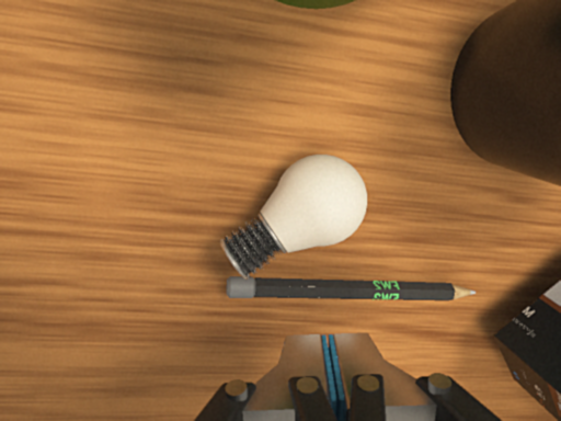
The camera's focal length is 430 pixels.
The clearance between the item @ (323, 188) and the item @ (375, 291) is 0.8 cm.
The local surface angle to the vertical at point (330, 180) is 56°.
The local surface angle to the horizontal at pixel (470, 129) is 83°.
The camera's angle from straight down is 16°.
